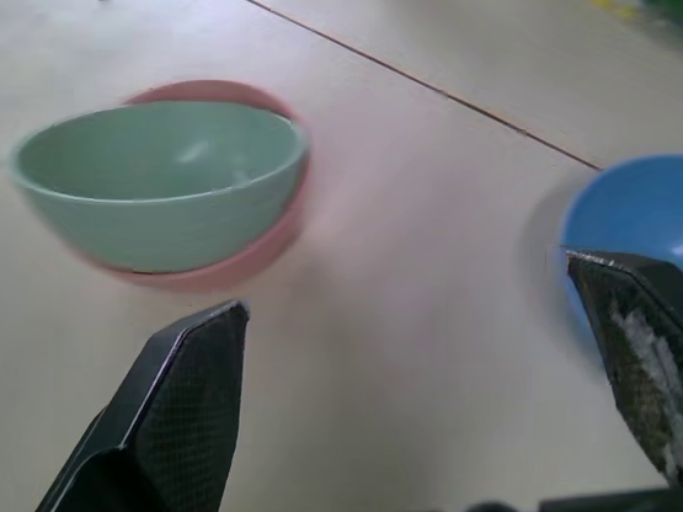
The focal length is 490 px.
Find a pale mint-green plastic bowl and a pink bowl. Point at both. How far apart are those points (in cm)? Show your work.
Pale mint-green plastic bowl: at (176, 208), depth: about 19.2 cm
Pink bowl: at (219, 276), depth: about 23.7 cm
Gap across the image: about 2.8 cm
Depth gap = 23.7 - 19.2 = 4.5 cm
Total distance = sqrt(gap across the image^2 + depth gap^2) = sqrt(2.8^2 + 4.5^2) = 5.3 cm
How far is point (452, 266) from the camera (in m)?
0.280
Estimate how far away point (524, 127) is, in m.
0.339
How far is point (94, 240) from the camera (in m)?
0.202
